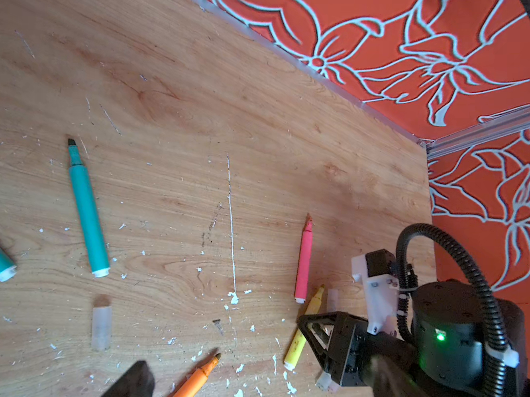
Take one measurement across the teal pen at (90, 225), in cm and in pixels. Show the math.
Real size ≈ 12.5 cm
Endpoints: (71, 138), (102, 276)
Size in pixels = √((102 - 71)² + (276 - 138)²) = 141 px
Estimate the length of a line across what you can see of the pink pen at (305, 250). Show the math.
Real size ≈ 12.4 cm
Endpoints: (299, 303), (310, 216)
Size in pixels = √((310 - 299)² + (303 - 216)²) = 88 px
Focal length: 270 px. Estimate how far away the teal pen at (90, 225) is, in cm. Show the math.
Depth = focal length · real size / size in pixels = 270 · 12.5 / 141 = 23.9 cm
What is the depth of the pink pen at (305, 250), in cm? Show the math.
Depth = focal length · real size / size in pixels = 270 · 12.4 / 88 = 38.0 cm
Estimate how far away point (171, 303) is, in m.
0.291
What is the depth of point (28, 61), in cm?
24.9
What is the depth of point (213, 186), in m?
0.340
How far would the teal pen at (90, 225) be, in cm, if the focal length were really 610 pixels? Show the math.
Depth = focal length · real size / size in pixels = 610 · 12.5 / 141 = 54.1 cm
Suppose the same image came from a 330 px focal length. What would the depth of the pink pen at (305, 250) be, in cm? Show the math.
Depth = focal length · real size / size in pixels = 330 · 12.4 / 88 = 46.5 cm
